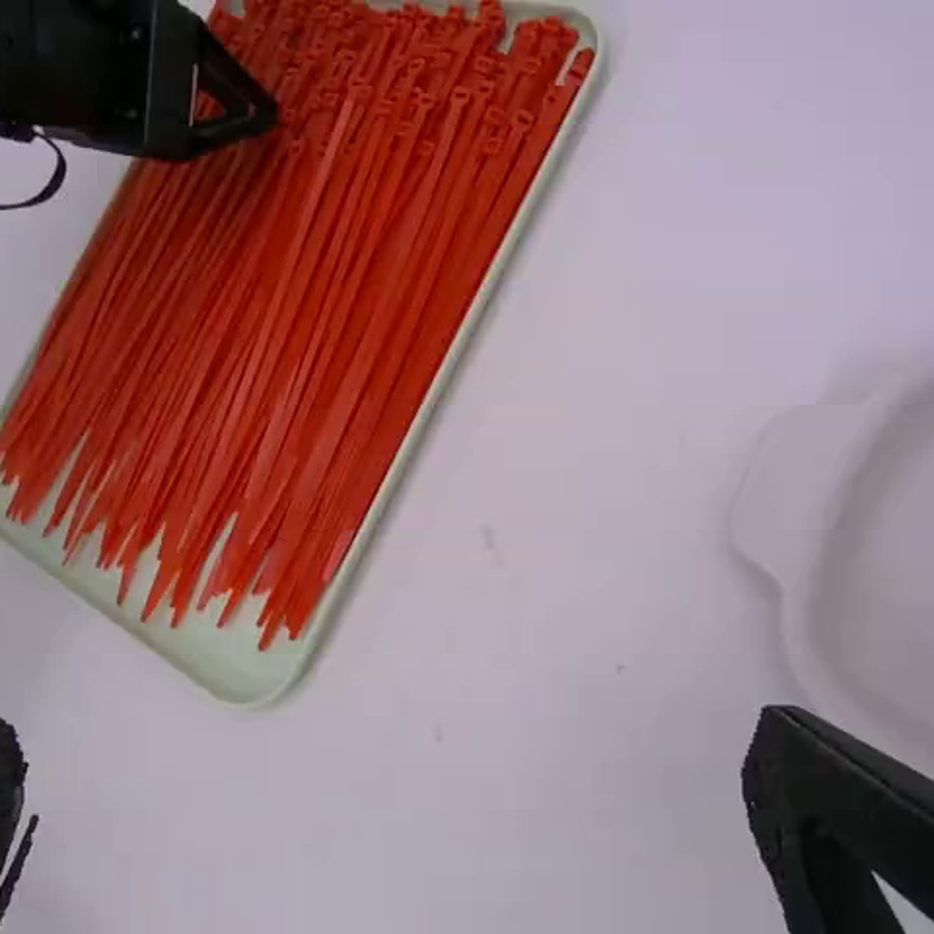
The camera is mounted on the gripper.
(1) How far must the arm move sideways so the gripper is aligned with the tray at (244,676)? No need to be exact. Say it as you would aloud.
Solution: seven centimetres left
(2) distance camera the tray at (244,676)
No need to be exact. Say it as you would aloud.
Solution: thirty-six centimetres
